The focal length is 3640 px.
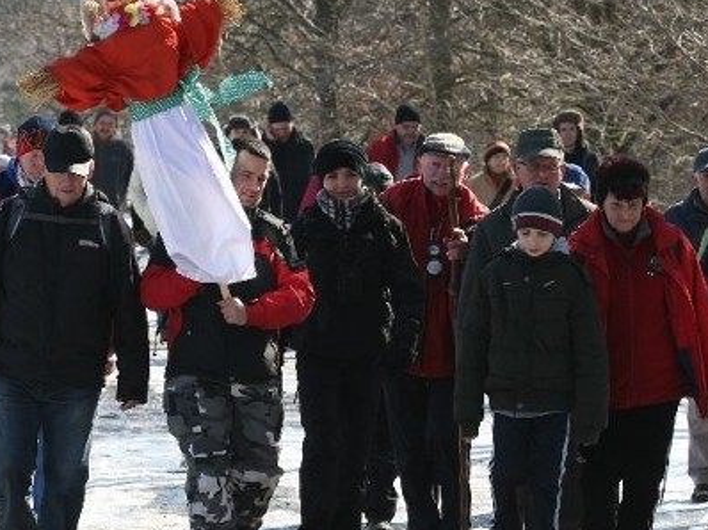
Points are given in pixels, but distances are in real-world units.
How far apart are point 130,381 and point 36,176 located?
3.05 m

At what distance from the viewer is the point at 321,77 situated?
45.3 m

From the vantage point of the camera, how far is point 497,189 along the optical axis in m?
21.2

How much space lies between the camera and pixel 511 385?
51.7 feet

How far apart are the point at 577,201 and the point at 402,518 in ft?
10.6

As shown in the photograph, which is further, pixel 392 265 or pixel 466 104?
pixel 466 104

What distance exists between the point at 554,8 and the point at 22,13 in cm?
3988

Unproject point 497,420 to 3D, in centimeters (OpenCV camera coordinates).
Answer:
(63, 68, 1596)

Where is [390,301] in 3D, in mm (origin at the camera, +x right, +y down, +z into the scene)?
(169, 169, 16894)

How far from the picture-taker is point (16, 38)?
78.5m

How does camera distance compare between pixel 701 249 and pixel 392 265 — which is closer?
pixel 392 265

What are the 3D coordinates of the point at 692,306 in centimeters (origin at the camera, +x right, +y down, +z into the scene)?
(149, 18, 1602)

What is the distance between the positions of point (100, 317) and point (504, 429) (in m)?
1.85

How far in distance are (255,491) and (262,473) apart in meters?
0.15

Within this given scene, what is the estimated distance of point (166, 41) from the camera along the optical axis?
48.8 feet

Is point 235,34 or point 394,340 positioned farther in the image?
point 235,34

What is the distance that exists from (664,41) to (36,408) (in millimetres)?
18405

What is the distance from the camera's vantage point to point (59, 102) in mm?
14839

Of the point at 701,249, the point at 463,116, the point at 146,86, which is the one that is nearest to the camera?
the point at 146,86

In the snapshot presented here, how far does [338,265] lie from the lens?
16596mm

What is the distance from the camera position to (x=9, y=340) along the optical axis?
15264 millimetres

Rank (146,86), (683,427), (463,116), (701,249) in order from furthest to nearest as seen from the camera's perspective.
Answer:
(463,116) > (683,427) > (701,249) > (146,86)

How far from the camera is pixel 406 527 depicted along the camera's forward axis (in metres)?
19.5
